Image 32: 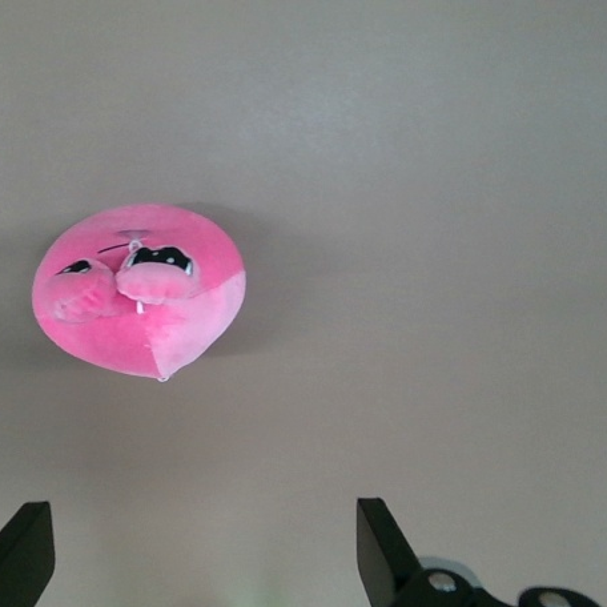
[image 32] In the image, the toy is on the left.
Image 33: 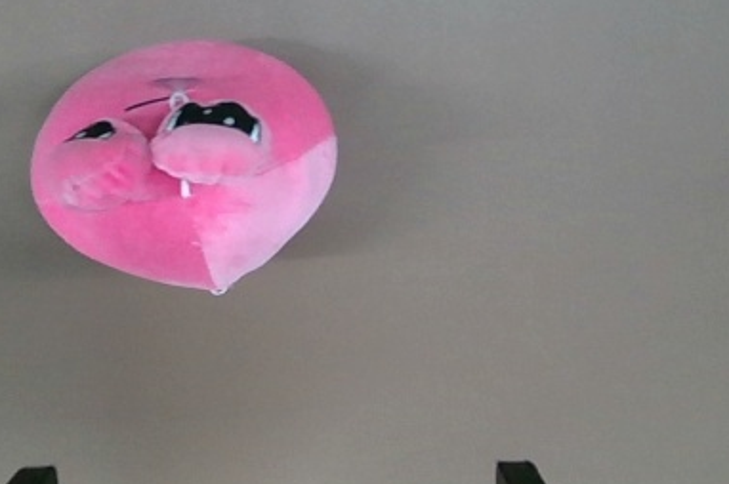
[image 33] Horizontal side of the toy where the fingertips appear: right
